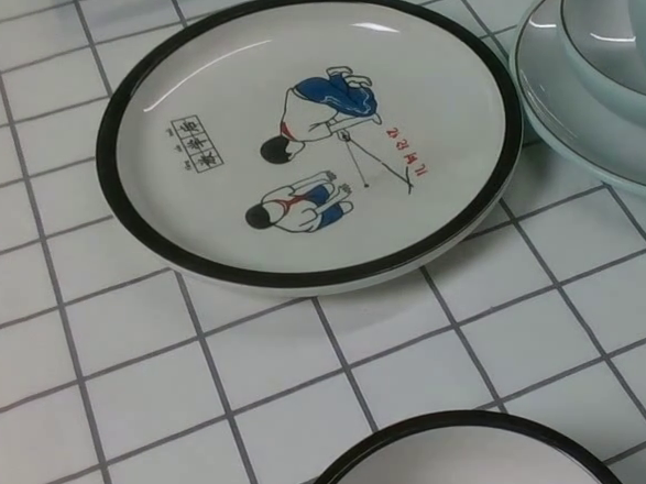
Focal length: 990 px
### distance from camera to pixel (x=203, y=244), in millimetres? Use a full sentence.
Relative to the camera, pixel (x=203, y=244) sits at a depth of 432 millimetres.

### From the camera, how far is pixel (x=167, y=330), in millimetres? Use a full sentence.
The z-distance from the camera to pixel (x=167, y=330) is 417 millimetres.

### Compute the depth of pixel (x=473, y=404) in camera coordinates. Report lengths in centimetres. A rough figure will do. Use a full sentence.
Pixel (x=473, y=404) appears at a camera distance of 38 centimetres.

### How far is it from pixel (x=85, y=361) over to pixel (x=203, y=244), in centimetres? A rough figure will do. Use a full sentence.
The 3D distance between pixel (x=85, y=361) and pixel (x=203, y=244) comes to 7 centimetres.

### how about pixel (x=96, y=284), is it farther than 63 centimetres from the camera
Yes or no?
No.

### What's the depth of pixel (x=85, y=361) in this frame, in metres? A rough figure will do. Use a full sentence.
The camera sees pixel (x=85, y=361) at a depth of 0.41 metres.

